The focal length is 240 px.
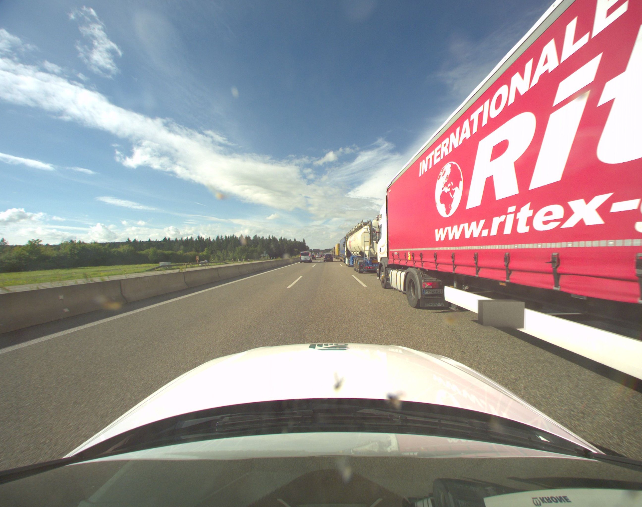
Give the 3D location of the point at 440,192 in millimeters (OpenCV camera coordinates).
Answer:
(2321, -1190, 4864)

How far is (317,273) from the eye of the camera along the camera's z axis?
62.5 ft

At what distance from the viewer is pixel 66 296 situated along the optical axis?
20.8ft

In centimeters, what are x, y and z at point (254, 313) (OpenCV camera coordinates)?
(-184, 158, 626)

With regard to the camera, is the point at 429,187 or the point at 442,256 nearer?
the point at 442,256

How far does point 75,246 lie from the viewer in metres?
53.1

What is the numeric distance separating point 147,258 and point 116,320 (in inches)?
2695

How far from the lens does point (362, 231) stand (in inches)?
645

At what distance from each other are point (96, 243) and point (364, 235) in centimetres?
7080

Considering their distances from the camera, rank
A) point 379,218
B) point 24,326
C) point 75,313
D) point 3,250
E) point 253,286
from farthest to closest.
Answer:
point 3,250 → point 253,286 → point 379,218 → point 75,313 → point 24,326

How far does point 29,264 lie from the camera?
44.8m

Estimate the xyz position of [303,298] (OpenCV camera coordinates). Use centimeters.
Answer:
(-78, 158, 832)

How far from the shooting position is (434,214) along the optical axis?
16.8 ft

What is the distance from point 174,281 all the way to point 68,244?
6547 cm

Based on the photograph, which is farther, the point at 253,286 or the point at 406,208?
the point at 253,286

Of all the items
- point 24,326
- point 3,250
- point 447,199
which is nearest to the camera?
point 447,199

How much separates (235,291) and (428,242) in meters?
7.94

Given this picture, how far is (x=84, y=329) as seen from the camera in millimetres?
5111

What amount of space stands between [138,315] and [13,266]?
6453 centimetres

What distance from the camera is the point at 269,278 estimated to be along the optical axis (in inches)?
611

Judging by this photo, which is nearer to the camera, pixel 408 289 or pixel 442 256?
pixel 442 256

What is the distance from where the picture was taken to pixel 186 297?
8863 millimetres

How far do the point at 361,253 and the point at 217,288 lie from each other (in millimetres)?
10203
